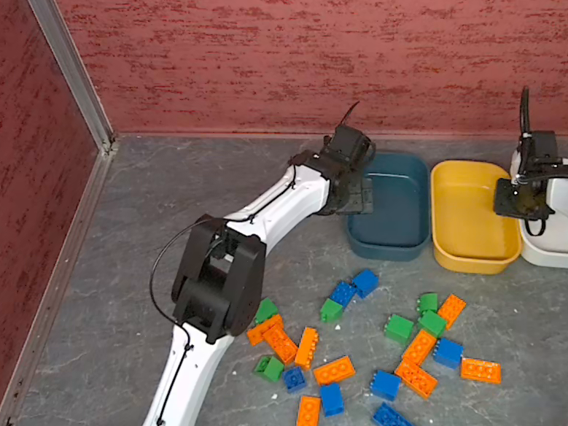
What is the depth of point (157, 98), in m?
1.200
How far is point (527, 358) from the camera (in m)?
0.909
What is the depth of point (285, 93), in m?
1.176
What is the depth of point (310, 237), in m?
1.068
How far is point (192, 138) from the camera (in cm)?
124.3
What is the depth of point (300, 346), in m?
0.892
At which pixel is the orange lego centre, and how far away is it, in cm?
(327, 375), 88.3 cm
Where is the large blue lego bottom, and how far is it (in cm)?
(386, 417), 84.6 cm
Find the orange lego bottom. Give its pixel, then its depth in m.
(308, 413), 0.843 m
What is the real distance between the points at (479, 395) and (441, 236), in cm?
32.2
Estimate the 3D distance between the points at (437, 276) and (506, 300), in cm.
13.2
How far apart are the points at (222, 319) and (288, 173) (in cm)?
22.9
